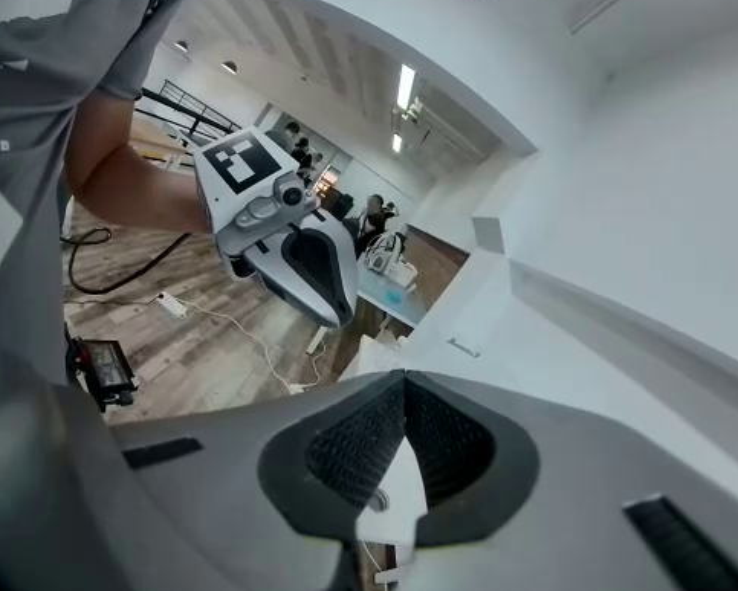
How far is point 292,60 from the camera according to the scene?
387.3cm

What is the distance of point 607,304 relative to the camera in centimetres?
52.5

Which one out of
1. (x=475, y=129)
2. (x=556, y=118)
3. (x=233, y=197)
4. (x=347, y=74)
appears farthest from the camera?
(x=347, y=74)

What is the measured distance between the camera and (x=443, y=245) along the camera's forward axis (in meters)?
2.573

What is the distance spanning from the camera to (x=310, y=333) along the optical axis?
7.158 ft

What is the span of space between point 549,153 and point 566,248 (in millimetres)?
651

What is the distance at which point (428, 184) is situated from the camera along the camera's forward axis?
193.45 inches

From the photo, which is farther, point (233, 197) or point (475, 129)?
point (475, 129)

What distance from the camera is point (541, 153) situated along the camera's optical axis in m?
0.899

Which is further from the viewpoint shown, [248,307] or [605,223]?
[248,307]

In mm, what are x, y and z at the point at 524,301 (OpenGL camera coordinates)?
(789, -50, -1024)

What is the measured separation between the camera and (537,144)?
90.6cm

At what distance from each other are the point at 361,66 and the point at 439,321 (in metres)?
4.754

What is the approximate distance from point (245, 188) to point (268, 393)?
4.936ft

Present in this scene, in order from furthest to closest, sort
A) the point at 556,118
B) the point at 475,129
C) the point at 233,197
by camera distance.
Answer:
the point at 475,129, the point at 556,118, the point at 233,197

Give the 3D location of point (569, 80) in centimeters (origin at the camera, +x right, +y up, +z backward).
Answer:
(124.3, 136.3, -74.9)

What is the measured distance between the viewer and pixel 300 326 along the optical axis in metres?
2.186

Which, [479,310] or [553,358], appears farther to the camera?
[479,310]

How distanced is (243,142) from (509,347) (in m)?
1.186

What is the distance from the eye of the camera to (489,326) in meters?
1.194

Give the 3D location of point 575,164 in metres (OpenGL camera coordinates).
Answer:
(1.108, 0.696, -0.828)

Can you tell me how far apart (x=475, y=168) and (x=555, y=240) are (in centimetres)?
264.3

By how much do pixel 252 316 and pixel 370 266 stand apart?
1.135 meters
